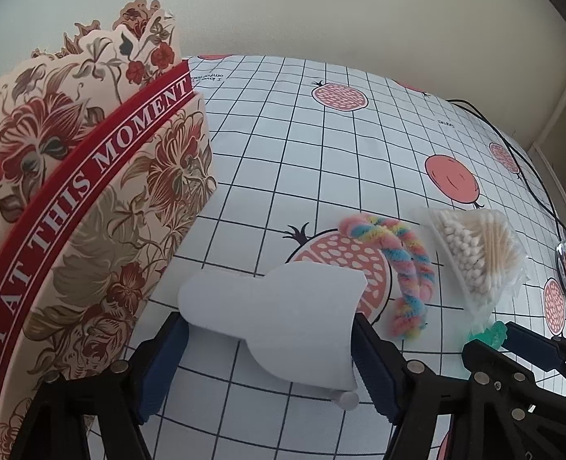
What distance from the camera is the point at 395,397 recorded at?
0.196 ft

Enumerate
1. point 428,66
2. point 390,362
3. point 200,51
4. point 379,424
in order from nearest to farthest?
1. point 390,362
2. point 379,424
3. point 428,66
4. point 200,51

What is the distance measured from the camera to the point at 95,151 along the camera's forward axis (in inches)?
2.45

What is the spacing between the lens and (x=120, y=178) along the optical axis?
0.076m

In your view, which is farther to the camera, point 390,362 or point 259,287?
point 259,287

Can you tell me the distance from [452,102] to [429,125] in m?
0.152

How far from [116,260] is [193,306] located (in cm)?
4.0

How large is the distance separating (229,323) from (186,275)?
4.6 centimetres

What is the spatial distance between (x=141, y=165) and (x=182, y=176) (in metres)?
0.034

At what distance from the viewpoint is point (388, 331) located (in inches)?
4.83

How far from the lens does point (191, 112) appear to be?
0.345 ft

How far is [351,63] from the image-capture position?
13.86 inches

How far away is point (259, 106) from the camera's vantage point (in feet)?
0.741

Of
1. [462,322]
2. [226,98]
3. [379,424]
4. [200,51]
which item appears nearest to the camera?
[379,424]

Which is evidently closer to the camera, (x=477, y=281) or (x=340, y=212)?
(x=477, y=281)

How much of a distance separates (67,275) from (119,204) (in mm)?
33

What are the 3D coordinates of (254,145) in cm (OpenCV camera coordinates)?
(-2.2, -6.7, 19.2)

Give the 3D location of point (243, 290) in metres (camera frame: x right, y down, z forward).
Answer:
(-0.017, 0.026, 0.108)

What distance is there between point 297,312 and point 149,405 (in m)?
0.069

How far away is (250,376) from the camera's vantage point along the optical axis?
10.6 cm

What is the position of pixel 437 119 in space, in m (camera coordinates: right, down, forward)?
(0.200, -0.146, 0.261)

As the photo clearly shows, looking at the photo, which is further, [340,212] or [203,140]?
[340,212]

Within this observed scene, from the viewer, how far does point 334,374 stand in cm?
9.0
